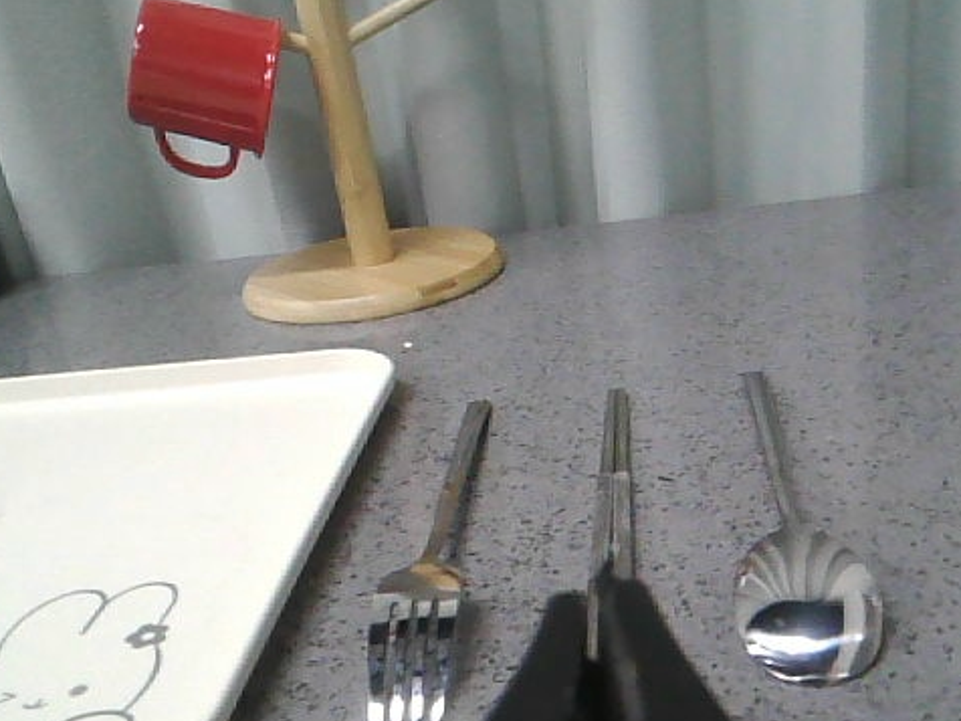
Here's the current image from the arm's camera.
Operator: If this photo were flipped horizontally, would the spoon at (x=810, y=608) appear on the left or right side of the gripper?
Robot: Left
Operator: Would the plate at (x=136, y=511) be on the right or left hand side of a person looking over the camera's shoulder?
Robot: Left
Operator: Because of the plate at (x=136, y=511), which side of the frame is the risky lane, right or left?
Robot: Left
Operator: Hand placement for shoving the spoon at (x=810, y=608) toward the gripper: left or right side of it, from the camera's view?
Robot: Right
